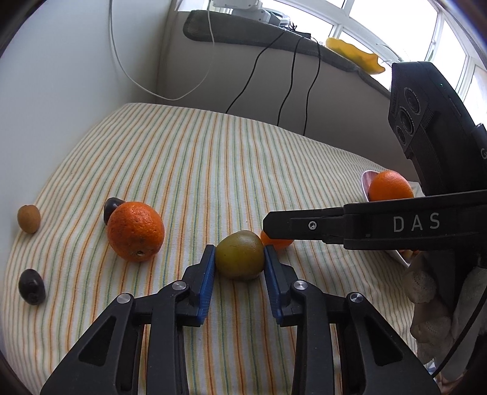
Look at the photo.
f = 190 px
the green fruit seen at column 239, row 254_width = 30 mm
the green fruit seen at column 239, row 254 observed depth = 106 mm
